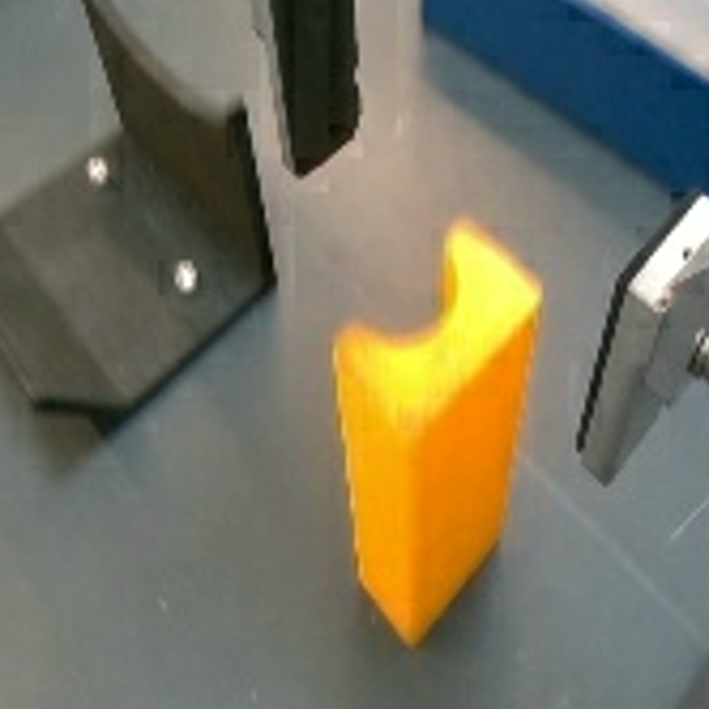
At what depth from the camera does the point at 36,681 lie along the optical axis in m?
0.232

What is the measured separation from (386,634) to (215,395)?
10.6 cm

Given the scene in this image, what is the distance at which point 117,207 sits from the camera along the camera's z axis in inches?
13.07

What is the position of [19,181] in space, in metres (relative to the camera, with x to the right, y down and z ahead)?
(-0.168, -0.065, 0.356)

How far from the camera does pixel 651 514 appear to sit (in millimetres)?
241

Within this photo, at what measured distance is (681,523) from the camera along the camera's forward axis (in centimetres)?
23.8

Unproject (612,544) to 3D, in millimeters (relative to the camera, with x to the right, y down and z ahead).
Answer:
(96, 53, 237)

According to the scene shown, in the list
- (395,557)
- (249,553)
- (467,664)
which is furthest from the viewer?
(249,553)

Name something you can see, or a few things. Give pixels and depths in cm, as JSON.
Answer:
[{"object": "fixture", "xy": [100, 215], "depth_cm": 33.0}]

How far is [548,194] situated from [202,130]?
0.164 metres

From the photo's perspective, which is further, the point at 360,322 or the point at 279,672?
the point at 360,322

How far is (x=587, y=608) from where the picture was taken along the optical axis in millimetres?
226

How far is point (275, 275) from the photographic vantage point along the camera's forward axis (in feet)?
1.002

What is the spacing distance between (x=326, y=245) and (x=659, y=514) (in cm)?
17.2

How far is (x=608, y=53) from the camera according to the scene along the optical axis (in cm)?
31.4

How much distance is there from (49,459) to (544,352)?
0.672 ft

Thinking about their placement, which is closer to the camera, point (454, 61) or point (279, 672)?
point (279, 672)

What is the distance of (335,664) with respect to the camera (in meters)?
0.226
